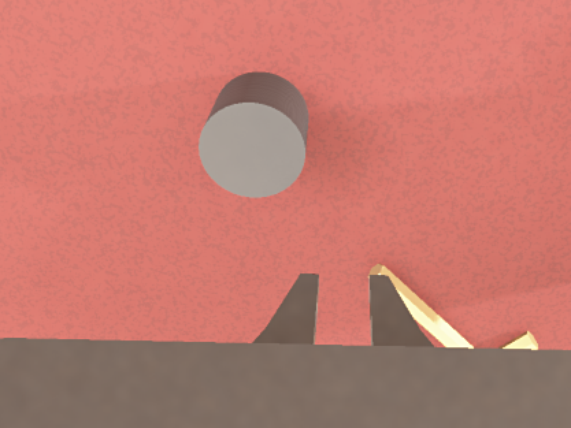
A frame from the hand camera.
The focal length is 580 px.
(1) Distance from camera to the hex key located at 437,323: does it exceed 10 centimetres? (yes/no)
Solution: yes
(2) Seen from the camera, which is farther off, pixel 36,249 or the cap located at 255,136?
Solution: pixel 36,249
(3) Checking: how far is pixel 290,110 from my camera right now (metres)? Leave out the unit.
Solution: 0.193
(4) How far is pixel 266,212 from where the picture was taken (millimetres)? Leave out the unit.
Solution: 243
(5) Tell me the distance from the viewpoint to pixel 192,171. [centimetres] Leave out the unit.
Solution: 23.4
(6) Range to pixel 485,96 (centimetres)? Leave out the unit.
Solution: 20.8
